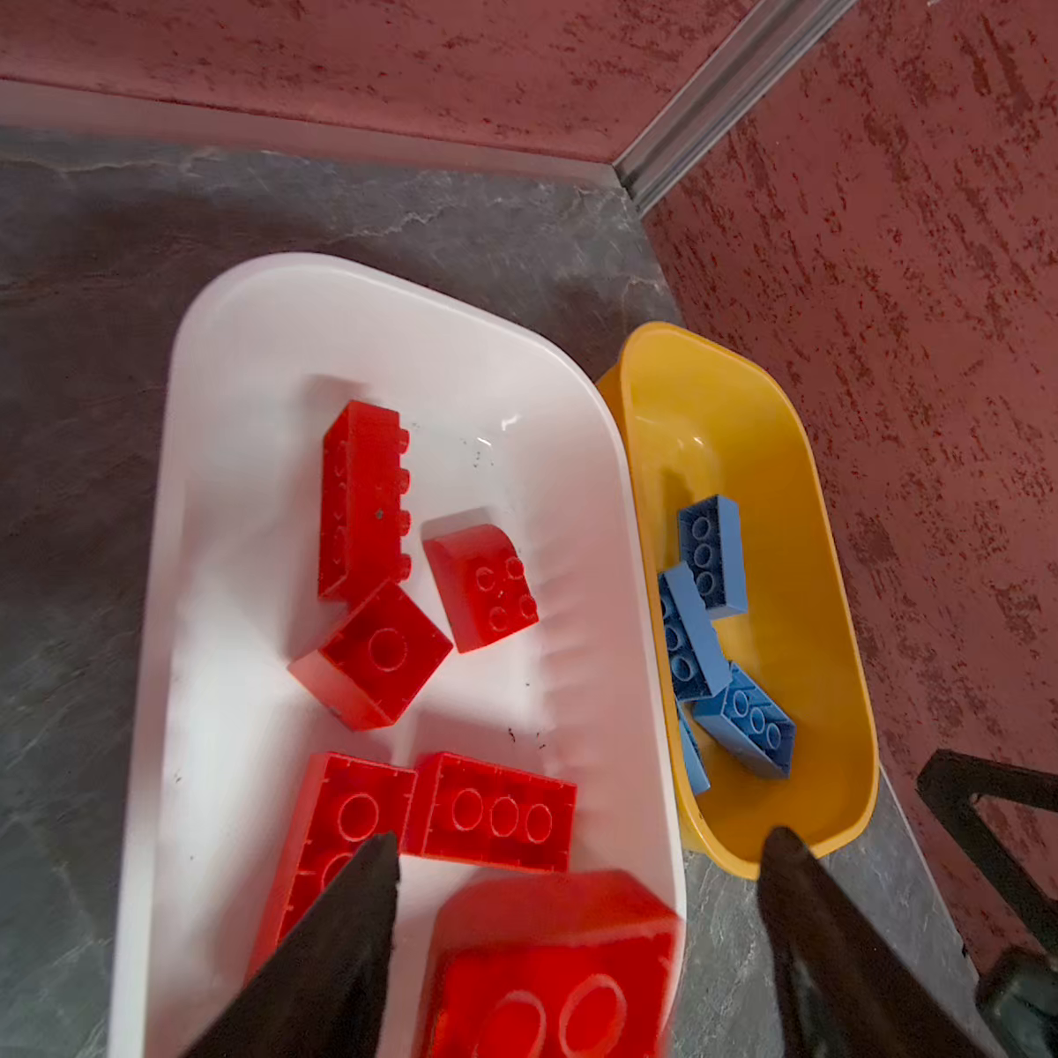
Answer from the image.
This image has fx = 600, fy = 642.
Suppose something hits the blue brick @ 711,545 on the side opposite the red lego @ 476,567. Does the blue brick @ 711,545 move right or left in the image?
Left

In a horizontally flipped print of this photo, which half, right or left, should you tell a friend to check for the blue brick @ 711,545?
Left

